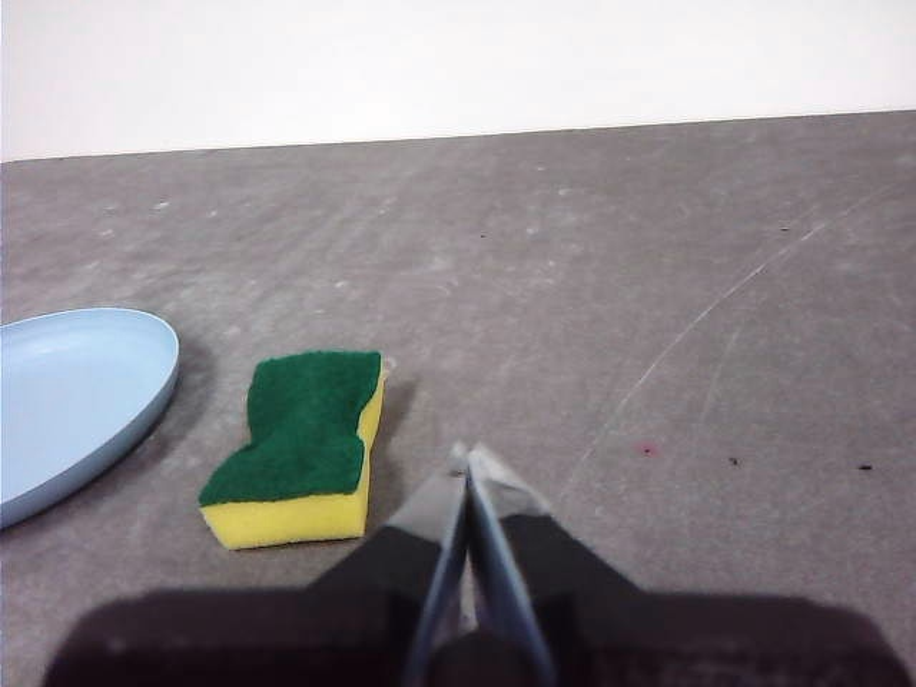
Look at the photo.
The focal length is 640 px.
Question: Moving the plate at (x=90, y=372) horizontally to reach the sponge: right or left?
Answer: right

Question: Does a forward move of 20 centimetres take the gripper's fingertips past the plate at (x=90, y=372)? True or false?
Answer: false

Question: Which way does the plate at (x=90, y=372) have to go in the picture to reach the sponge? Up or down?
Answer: down

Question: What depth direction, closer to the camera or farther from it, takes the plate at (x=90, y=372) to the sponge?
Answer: closer

